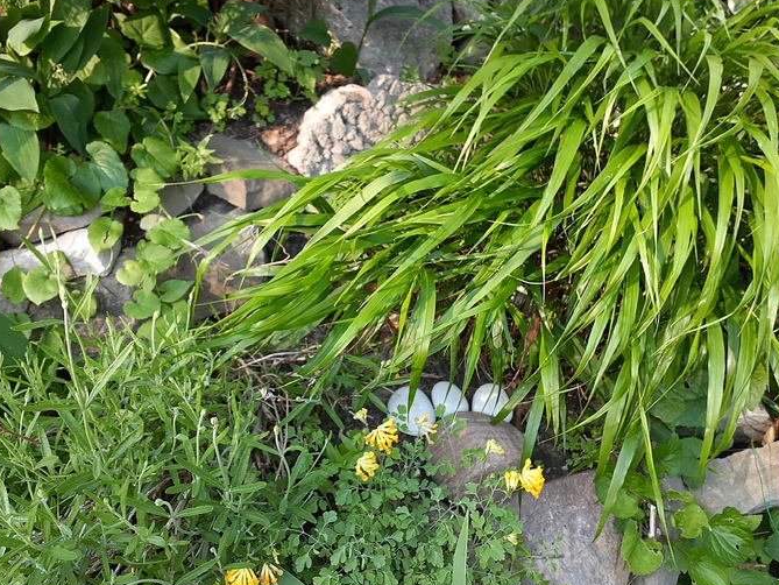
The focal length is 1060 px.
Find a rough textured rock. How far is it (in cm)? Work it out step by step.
Position in the image: (383, 30)
Opposite edges: (287, 12), (450, 25)
Span in pixels = √((450 - 287)² + (25 - 12)²) = 164 px
Actual span ≈ 18.3 cm
Depth = focal length × actual span / span in pixels = 1060 × 18.3 / 164 = 118.3 cm
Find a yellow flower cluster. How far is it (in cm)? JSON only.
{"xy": [248, 580], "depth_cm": 75.9}
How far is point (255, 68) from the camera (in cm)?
116.0
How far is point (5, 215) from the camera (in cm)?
97.7
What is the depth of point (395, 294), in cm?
89.7
